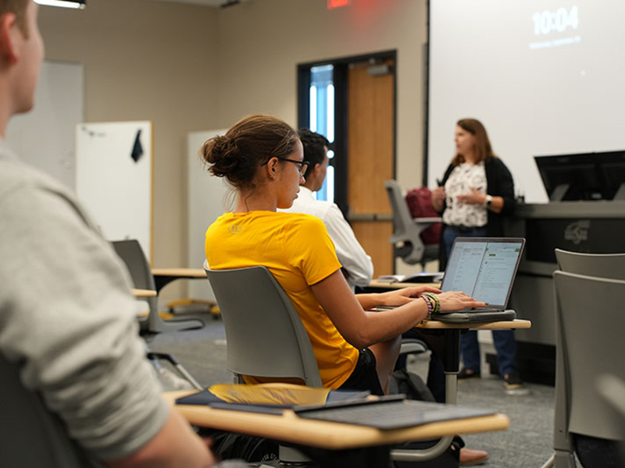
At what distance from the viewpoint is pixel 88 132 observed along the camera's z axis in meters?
8.27

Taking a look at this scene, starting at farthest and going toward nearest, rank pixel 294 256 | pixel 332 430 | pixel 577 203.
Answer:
pixel 577 203 > pixel 294 256 > pixel 332 430

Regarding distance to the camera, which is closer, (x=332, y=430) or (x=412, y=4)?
(x=332, y=430)

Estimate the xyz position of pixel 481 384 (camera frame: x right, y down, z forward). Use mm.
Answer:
(1021, 913, 4891)

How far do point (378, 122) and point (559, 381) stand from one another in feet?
19.8

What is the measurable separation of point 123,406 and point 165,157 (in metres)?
8.45

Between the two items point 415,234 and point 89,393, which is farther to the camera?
point 415,234

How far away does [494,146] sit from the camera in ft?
20.8

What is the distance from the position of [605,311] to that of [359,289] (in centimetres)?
163

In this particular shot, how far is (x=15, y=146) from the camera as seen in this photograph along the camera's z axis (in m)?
8.04

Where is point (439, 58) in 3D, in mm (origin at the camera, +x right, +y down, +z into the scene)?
(1062, -1474, 6777)

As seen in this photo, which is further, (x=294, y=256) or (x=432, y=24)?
(x=432, y=24)

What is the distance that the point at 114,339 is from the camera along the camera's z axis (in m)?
0.78

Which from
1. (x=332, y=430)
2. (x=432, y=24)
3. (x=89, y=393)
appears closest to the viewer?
(x=89, y=393)

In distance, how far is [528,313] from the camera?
16.1 ft

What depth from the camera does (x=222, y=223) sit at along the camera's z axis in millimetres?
2236

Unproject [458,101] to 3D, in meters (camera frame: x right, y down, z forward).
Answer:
(1.19, -1.09, 6.62)

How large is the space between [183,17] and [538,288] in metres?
5.88

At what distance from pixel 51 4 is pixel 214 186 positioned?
239cm

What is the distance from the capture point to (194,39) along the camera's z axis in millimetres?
9305

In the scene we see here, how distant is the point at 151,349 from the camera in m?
6.41

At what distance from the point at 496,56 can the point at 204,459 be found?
5.90 meters

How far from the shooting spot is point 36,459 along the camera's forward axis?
0.85 meters
